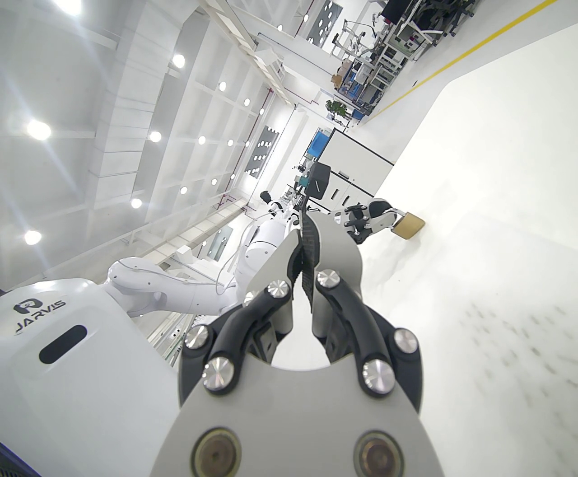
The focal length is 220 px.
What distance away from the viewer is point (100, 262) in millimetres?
3571

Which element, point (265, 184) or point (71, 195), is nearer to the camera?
point (71, 195)

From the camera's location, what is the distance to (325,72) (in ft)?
15.564

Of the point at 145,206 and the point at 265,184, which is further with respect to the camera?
the point at 265,184

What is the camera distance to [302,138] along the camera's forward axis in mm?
6303

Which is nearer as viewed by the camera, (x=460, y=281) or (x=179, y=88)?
(x=460, y=281)

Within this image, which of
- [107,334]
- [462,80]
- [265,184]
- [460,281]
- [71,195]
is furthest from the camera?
[265,184]

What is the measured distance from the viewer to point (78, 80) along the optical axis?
2.120 m

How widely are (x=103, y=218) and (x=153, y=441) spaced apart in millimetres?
4136

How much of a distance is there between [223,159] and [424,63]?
4.730 m

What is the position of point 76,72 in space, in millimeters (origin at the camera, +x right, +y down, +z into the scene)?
(-2344, -1668, 2053)

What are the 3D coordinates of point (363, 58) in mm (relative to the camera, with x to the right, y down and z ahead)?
(1640, -3858, 4792)

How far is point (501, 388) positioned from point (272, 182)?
657.3 cm

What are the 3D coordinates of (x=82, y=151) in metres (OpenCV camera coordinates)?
(-2.725, -0.984, 2.587)

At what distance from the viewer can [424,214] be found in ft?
1.173

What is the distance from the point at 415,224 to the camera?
35.0cm

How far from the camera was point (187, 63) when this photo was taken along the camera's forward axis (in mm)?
3299

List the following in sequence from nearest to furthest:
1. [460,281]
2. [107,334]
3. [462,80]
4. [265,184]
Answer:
[460,281], [107,334], [462,80], [265,184]

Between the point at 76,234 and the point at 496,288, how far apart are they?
4.395 metres

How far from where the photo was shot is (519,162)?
0.225m

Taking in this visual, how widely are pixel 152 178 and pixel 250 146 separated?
3239 mm

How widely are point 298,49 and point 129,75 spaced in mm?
3592

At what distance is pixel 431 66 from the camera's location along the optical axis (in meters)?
3.257
